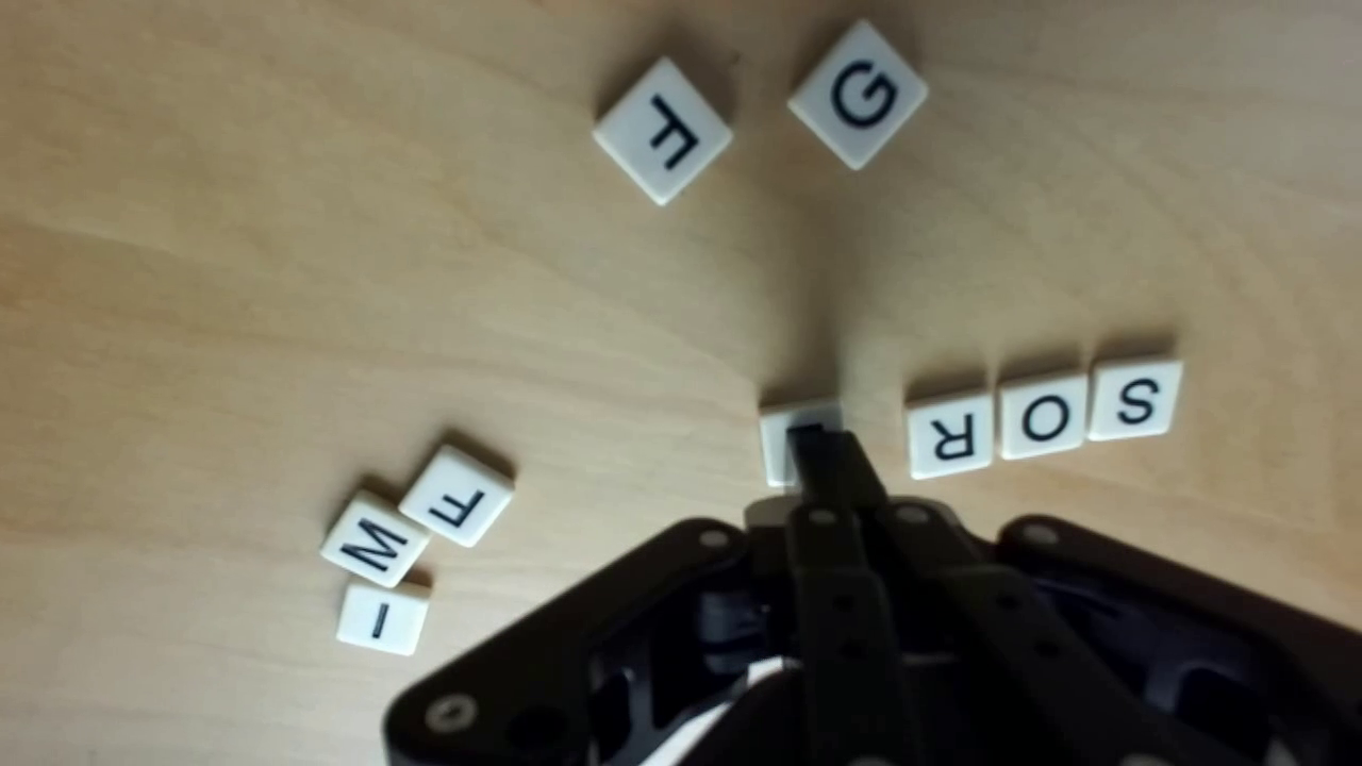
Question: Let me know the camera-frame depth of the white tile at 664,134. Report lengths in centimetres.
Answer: 13.9

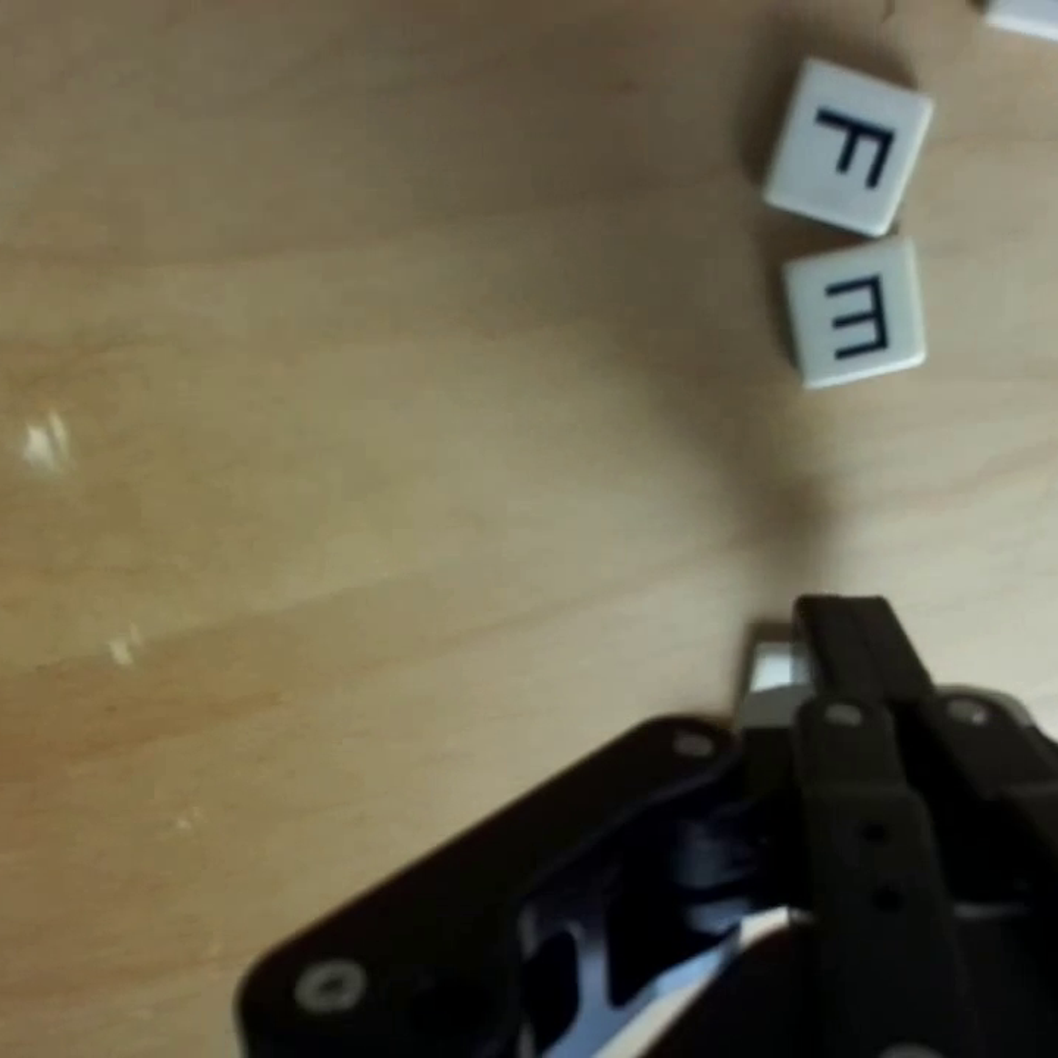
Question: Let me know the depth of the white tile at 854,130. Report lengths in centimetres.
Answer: 14.4

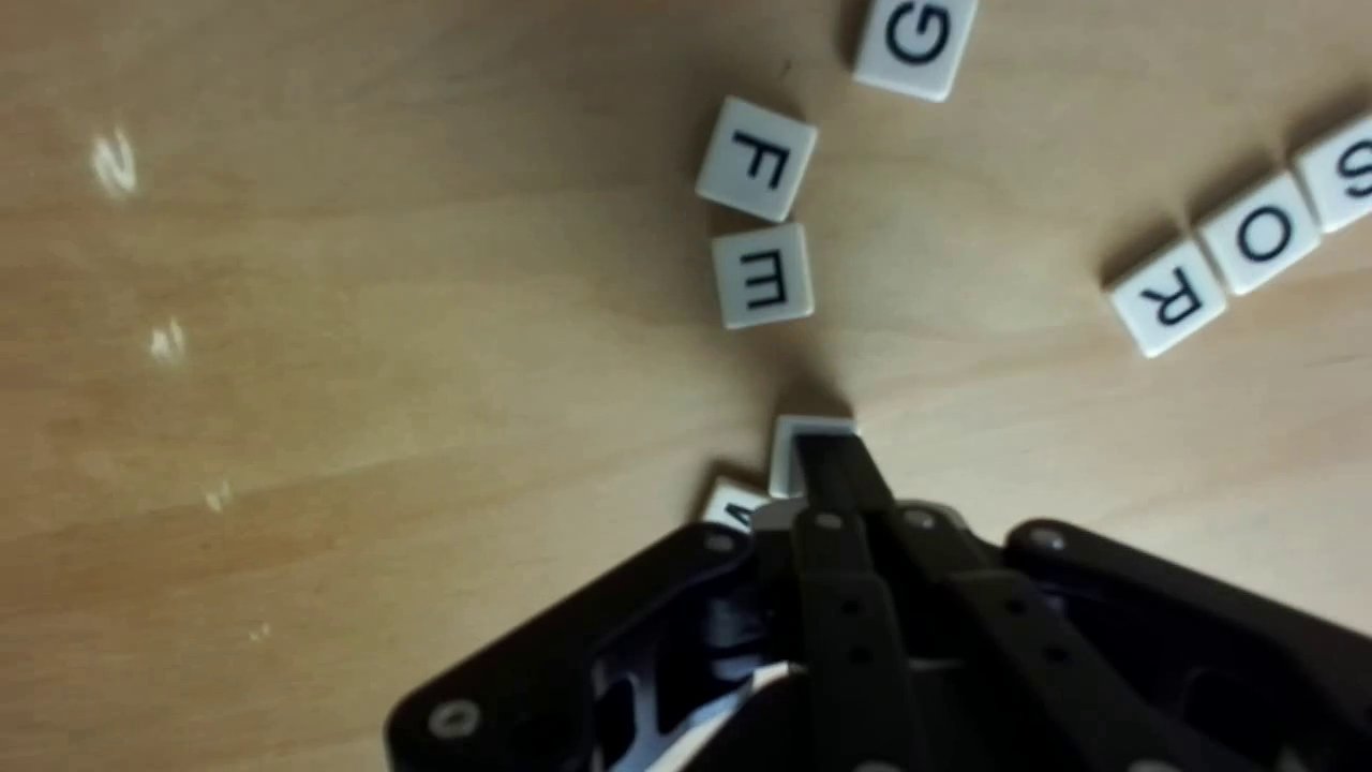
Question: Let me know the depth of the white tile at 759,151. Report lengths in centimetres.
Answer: 14.7

